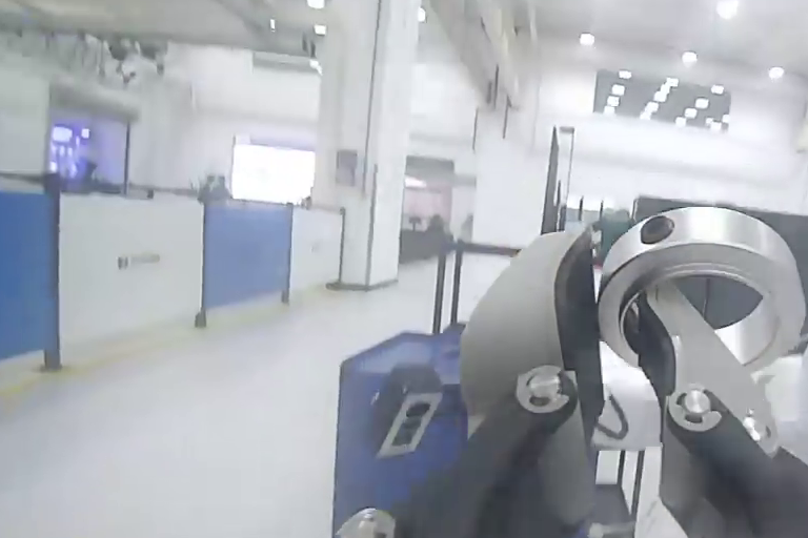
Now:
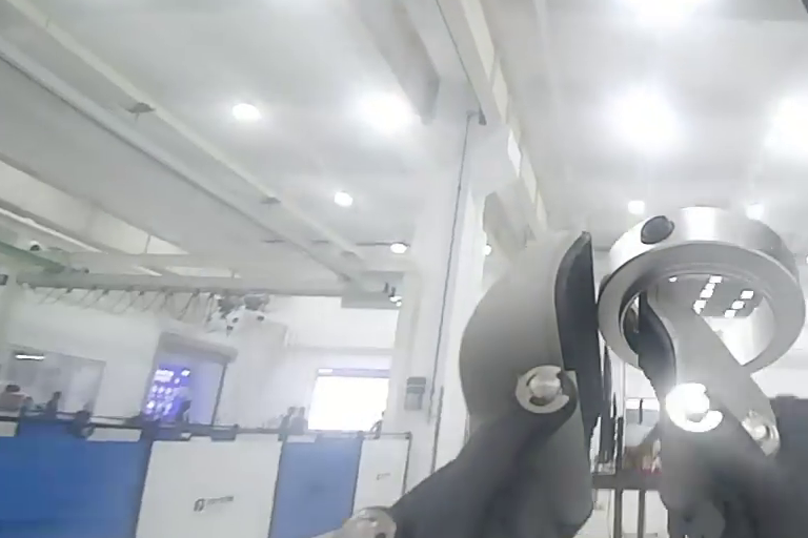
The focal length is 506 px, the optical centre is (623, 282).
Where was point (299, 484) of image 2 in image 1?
[228, 249]
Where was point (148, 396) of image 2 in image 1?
[49, 157]
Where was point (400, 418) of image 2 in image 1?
[331, 192]
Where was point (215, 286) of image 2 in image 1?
[102, 28]
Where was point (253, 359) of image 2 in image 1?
[158, 122]
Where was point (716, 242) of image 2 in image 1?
moved
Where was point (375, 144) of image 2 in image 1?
out of view
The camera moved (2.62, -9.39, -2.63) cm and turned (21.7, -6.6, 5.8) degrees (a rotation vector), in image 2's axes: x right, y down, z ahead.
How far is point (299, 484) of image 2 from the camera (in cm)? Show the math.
Match in image 1: (228, 249)
Lens distortion: too large to triangulate
Estimated depth ≈ 437.2 cm
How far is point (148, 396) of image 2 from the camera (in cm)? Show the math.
Match in image 1: (49, 157)
Lens distortion: too large to triangulate
Estimated depth ≈ 511.6 cm
